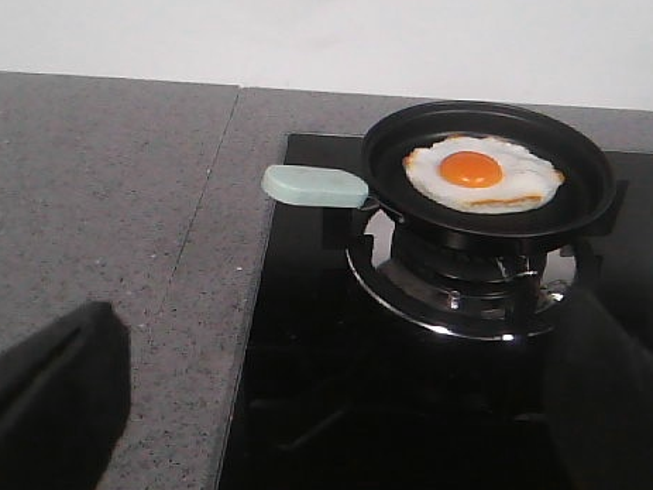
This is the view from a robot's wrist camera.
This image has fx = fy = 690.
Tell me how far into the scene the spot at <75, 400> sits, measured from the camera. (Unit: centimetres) 9.3 centimetres
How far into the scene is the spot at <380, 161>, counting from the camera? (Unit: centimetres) 46.1 centimetres
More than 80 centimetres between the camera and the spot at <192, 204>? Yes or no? No
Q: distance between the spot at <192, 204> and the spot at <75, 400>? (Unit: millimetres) 470 millimetres
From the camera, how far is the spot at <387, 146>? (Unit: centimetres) 47.7 centimetres
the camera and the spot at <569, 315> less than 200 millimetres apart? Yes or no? Yes
